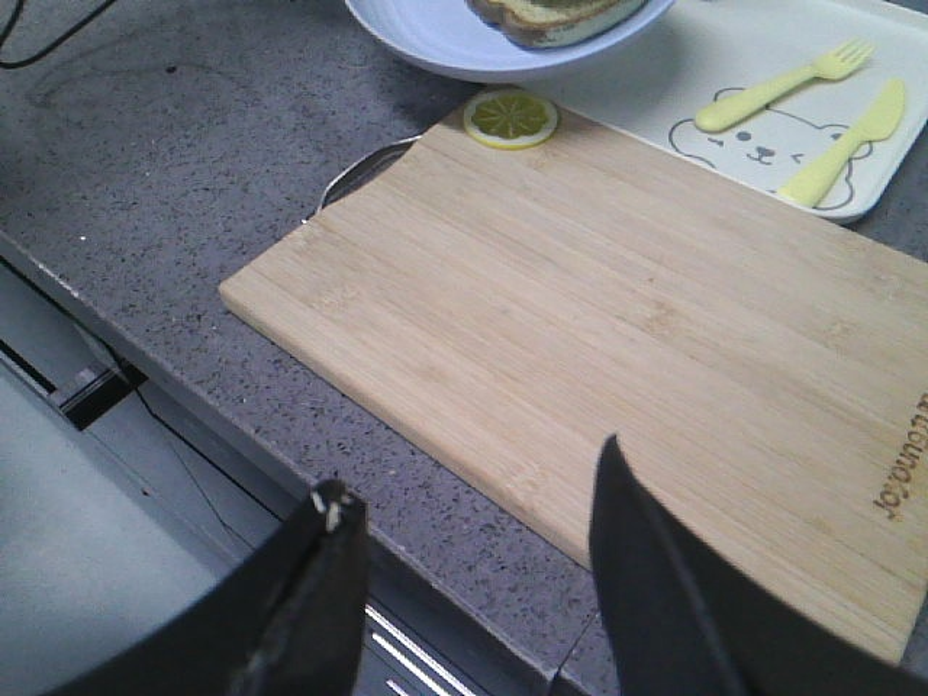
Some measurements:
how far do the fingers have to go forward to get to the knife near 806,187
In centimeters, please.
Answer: 32.5cm.
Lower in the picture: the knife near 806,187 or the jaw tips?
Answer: The jaw tips.
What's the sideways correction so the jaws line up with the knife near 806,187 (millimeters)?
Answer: Right 197mm.
